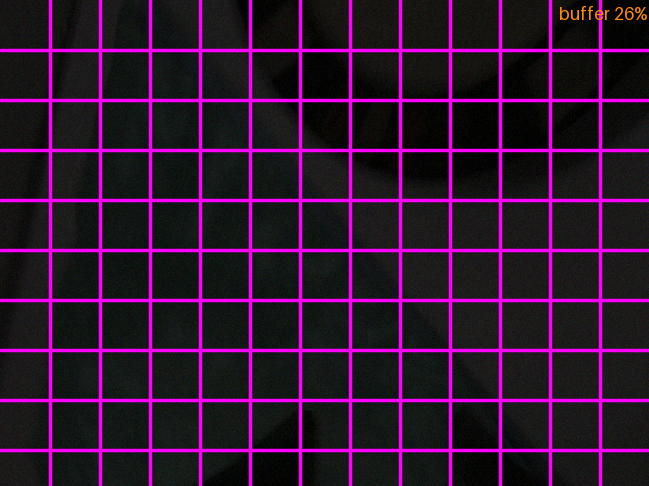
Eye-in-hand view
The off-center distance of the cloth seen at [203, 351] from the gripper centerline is 0.12 metres to the left.
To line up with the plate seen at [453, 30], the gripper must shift right.
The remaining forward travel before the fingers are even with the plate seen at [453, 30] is 0.16 metres.
